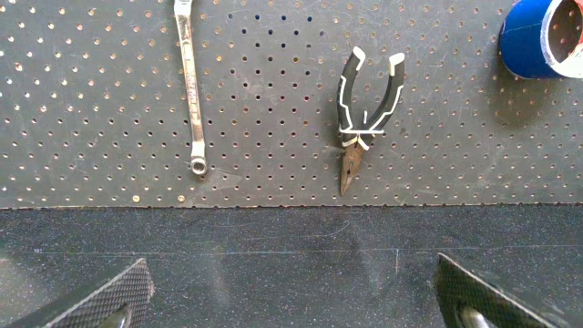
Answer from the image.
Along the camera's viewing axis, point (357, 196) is 361 millimetres out.
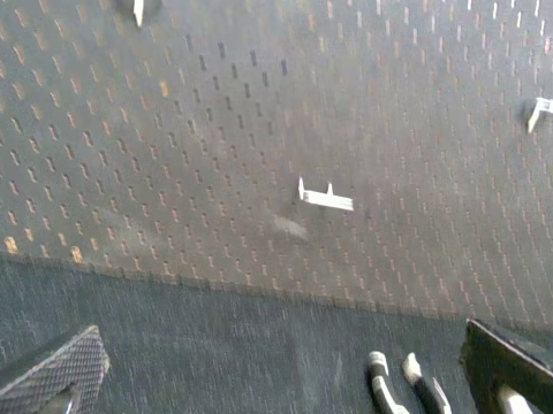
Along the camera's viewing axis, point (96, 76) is 284 millimetres out.
